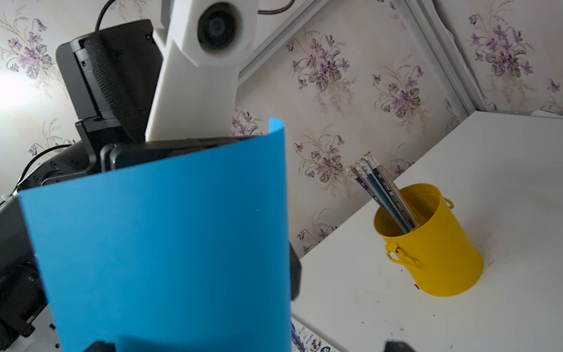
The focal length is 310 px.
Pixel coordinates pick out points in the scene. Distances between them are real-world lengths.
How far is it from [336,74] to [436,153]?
0.863 feet

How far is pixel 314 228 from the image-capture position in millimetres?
779

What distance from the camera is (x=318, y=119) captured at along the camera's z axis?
71.9cm

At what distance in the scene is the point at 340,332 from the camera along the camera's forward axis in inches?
19.97

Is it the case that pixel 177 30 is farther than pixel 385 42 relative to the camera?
No

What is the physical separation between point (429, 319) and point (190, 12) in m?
0.459

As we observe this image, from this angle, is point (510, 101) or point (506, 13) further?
point (510, 101)

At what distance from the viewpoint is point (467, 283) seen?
1.430 ft

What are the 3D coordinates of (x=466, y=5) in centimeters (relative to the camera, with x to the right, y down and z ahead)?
(33.7, -29.5, 62.9)

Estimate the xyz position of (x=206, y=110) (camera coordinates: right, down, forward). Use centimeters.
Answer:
(-3.9, -3.1, 15.3)

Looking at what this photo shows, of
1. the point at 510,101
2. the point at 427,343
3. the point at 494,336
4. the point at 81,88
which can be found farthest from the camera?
the point at 510,101

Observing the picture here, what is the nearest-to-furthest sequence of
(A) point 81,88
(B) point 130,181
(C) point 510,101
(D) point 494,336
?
1. (B) point 130,181
2. (A) point 81,88
3. (D) point 494,336
4. (C) point 510,101

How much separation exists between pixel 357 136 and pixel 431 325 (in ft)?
1.361

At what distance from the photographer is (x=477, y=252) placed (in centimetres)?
45.4

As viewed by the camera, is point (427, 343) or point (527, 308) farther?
point (427, 343)

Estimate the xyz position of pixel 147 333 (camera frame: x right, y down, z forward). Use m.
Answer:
(-0.040, 0.044, 0.088)

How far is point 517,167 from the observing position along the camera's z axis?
21.41 inches

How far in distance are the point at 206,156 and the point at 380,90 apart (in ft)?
2.330

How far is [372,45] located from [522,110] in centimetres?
31.0

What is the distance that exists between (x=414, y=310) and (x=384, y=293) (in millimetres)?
58

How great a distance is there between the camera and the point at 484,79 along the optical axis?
0.703 meters

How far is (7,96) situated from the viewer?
56.5 cm

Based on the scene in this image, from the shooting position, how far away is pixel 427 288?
45.6 cm
